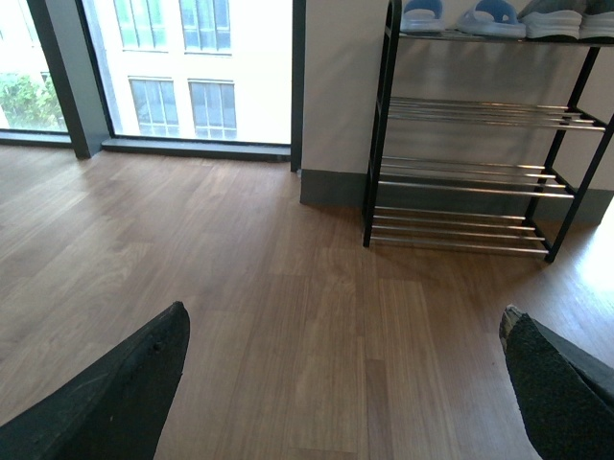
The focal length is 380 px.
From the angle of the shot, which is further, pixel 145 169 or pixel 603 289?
pixel 145 169

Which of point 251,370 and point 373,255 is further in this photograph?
point 373,255

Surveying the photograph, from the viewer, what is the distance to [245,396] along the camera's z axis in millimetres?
711

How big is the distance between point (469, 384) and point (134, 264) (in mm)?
853

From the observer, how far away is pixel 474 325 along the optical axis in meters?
0.858

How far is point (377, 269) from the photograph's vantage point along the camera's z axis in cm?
102.4

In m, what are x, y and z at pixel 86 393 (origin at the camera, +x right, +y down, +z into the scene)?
(-0.038, 0.028, 0.066)

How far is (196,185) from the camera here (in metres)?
1.427

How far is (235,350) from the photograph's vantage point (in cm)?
79.6

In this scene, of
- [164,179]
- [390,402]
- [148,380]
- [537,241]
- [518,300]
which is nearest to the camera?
[148,380]

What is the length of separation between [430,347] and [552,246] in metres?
0.538

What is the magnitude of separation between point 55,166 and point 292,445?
148.9 centimetres

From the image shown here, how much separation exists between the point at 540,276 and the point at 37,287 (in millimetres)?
1290

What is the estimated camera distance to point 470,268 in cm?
103.5

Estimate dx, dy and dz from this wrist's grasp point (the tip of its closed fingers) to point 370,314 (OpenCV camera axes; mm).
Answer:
(140, 161, 781)

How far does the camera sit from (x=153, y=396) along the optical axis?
8.2 cm

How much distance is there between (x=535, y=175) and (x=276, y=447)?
3.582 ft

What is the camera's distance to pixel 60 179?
1443mm

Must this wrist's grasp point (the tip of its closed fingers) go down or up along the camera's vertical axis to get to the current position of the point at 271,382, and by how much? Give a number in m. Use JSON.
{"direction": "down", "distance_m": 0.262}

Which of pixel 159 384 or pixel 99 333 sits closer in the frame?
pixel 159 384

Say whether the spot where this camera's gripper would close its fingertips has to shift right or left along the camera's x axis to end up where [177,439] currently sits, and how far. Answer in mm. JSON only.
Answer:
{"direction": "left", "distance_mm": 228}

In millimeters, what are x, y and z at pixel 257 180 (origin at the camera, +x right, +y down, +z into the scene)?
(-187, -211, 1474)

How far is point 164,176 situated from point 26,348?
839 millimetres

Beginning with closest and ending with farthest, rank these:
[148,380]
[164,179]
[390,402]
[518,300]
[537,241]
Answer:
[148,380], [390,402], [518,300], [537,241], [164,179]

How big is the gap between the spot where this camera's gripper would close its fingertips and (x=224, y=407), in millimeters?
677

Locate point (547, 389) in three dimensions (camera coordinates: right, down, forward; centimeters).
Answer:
(5.1, 3.3, 8.0)

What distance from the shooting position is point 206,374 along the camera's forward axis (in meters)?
0.748
